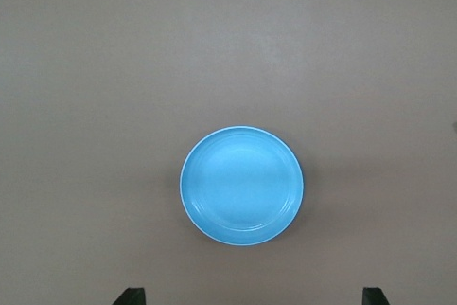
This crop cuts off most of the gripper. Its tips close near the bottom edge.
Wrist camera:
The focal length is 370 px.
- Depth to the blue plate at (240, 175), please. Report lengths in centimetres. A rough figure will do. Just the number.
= 61
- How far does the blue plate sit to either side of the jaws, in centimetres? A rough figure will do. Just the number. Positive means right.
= -5
